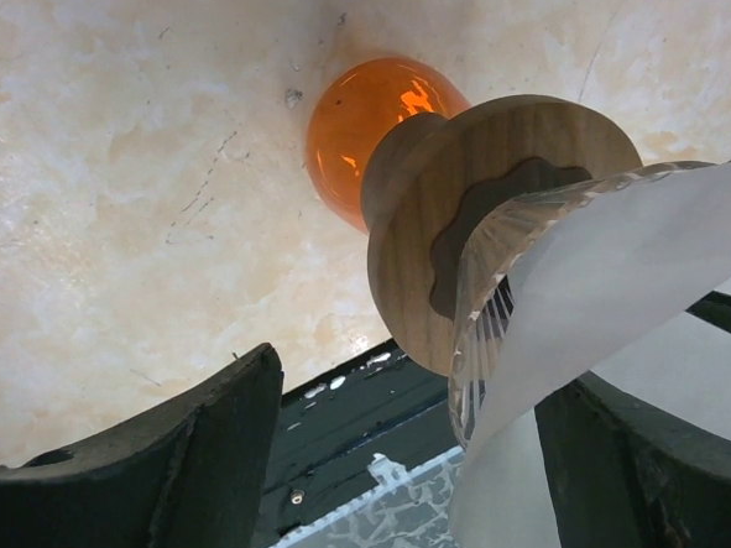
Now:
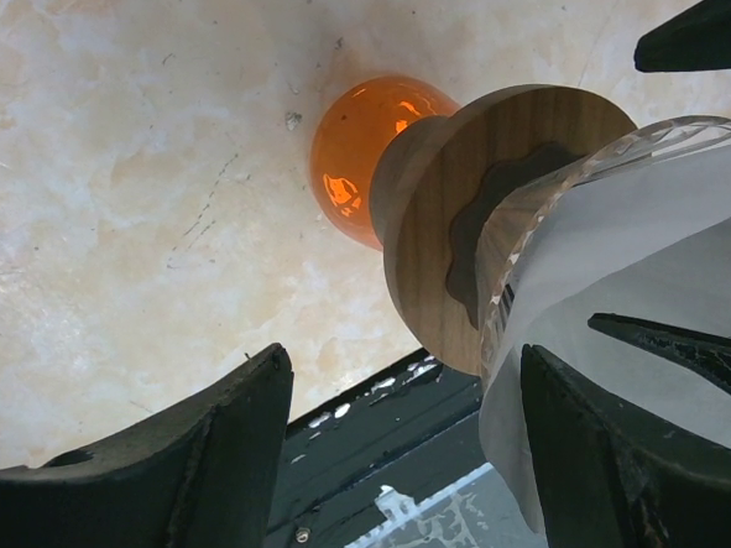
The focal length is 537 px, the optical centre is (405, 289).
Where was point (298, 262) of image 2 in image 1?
[297, 240]
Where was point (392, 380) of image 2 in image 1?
[388, 355]
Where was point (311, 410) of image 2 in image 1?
[306, 381]
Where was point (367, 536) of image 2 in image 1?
[359, 499]
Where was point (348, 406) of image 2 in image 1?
[343, 378]
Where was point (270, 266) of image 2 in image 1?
[268, 243]
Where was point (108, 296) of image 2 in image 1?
[107, 269]
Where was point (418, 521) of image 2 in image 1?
[409, 486]
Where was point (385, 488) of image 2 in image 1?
[377, 455]
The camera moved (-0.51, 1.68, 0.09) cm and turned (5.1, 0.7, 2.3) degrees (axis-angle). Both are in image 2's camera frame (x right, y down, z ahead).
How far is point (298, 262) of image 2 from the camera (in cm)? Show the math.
Match in image 1: (297, 240)
Lens distortion: small
With the camera's turn undone = (297, 240) rotated by (-5.1, -0.7, -2.3) degrees = (290, 292)
Parallax in y = 292 - 262 = 30 px
Pixels from centre = 292 - 289 = 3 px
Depth = (focal length * move down - pixels from centre * move ahead) / parallax = (537 * 1.68 - 3 * 0.09) / 30 = (902.16 - 0.27) / 30 = 901.89 / 30 = 30.1 cm
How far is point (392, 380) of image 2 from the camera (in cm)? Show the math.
Match in image 1: (388, 355)
Lens distortion: small
With the camera's turn undone = (388, 355) rotated by (-5.1, -0.7, -2.3) degrees = (385, 405)
Parallax in y = 405 - 380 = 25 px
Pixels from centre = 405 - 289 = 116 px
Depth = (focal length * move down - pixels from centre * move ahead) / parallax = (537 * 1.68 - 116 * 0.09) / 25 = (902.16 - 10.44) / 25 = 891.72 / 25 = 35.7 cm
